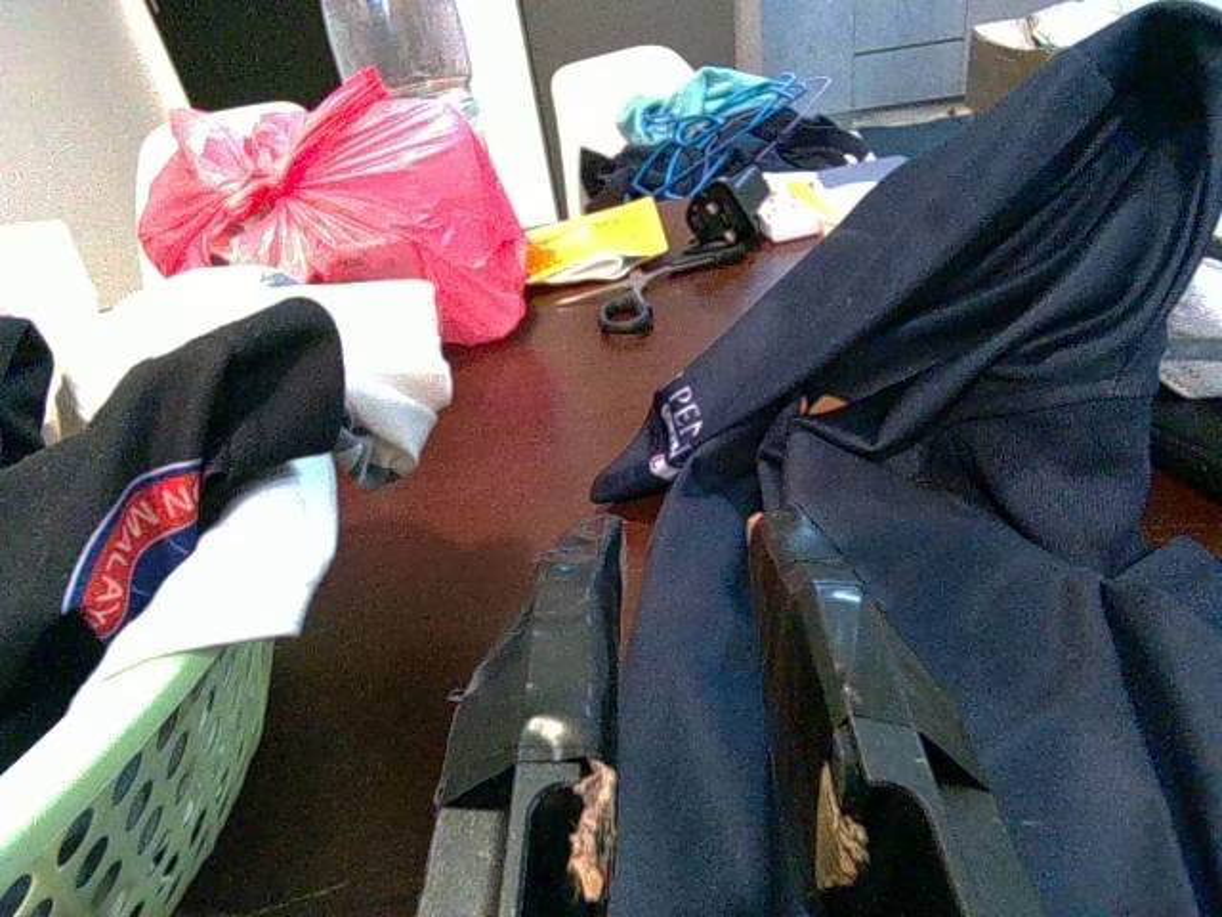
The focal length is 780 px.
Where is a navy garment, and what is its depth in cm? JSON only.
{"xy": [986, 304], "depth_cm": 21.9}
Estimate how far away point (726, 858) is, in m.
0.16
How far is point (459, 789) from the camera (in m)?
0.06
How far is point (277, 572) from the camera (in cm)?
13.0
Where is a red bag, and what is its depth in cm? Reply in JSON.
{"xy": [371, 186], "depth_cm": 39.8}
